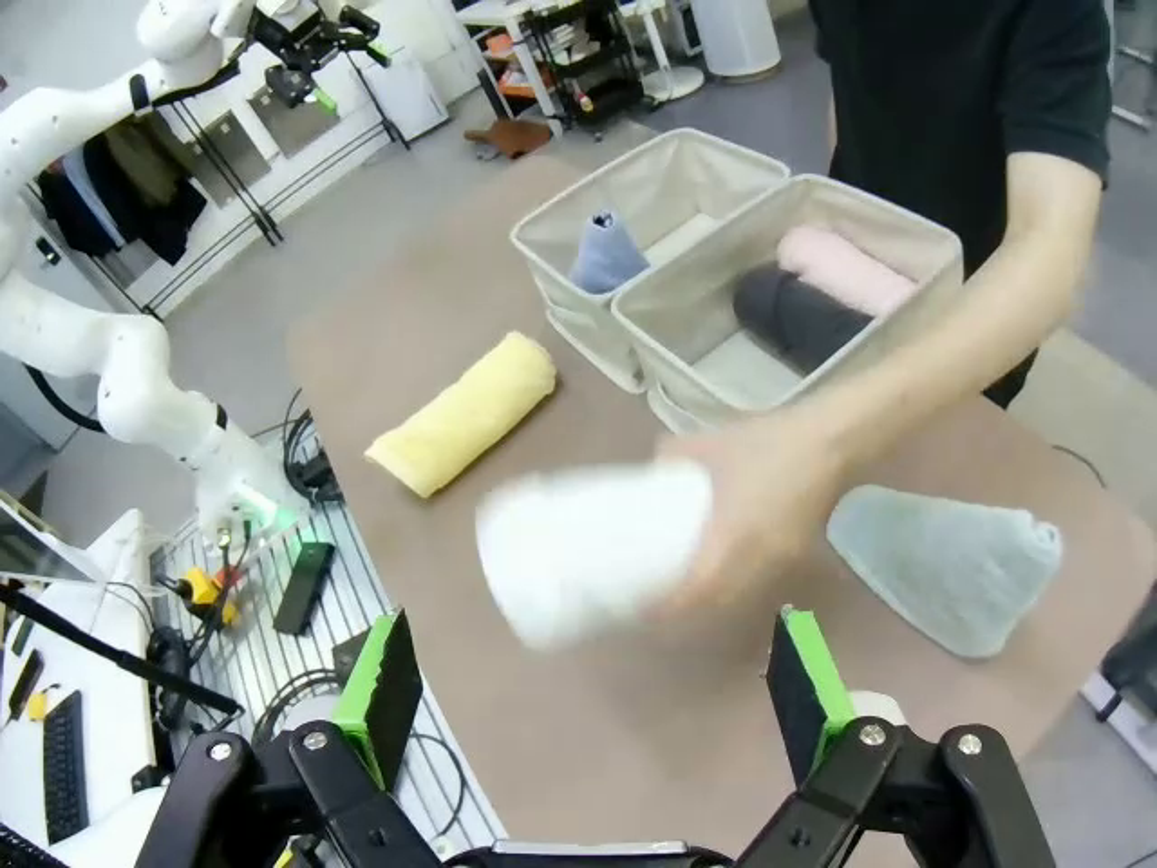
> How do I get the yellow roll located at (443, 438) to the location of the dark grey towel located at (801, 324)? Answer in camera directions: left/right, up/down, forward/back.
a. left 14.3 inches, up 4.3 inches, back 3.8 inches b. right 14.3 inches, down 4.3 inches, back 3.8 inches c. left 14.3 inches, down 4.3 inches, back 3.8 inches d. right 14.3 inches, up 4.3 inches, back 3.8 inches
d. right 14.3 inches, up 4.3 inches, back 3.8 inches
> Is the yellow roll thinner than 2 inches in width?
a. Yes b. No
b. No
